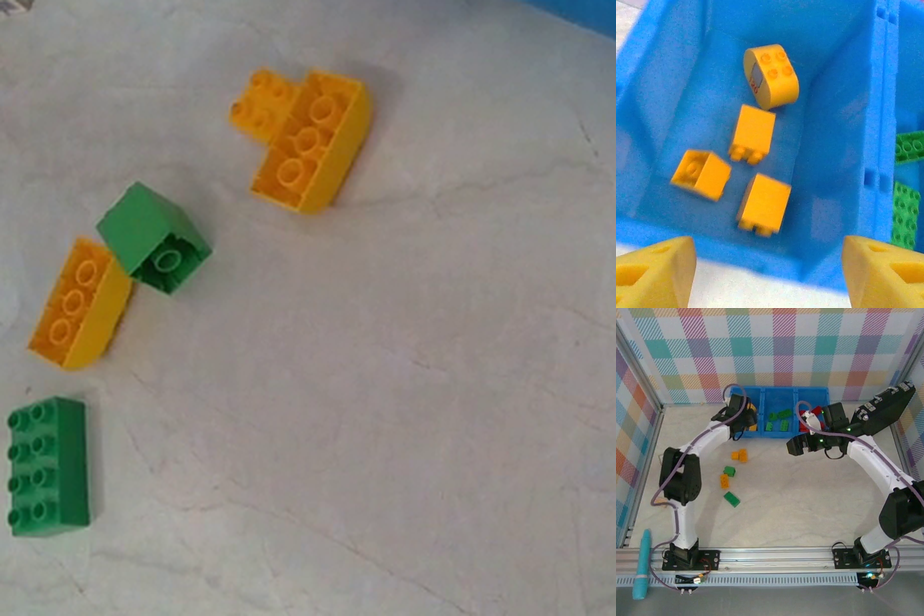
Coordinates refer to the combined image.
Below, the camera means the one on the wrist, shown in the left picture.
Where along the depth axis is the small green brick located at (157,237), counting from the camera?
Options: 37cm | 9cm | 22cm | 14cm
37cm
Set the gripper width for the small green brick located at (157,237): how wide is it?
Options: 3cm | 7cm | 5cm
5cm
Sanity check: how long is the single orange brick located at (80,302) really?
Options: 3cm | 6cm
6cm
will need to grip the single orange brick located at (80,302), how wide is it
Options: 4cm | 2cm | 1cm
4cm
